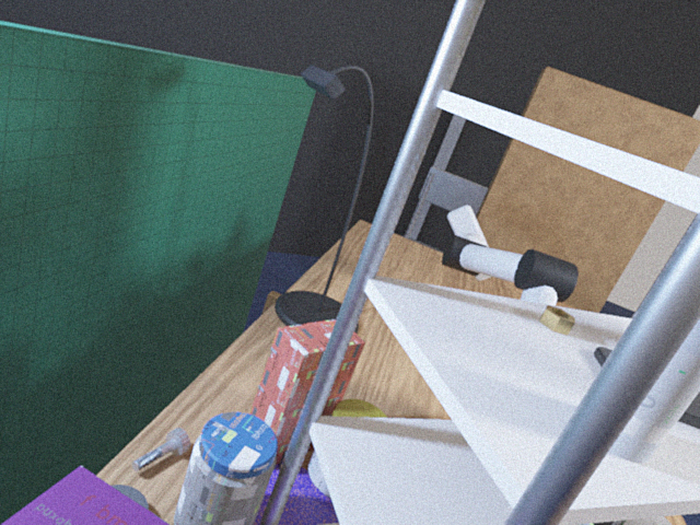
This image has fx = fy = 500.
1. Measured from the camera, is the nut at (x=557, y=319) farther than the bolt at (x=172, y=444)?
Nope
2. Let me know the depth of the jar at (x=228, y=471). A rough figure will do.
17 in, roughly.
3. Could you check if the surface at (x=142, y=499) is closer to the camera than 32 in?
Yep
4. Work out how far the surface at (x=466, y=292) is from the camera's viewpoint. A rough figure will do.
Approximately 17 in.
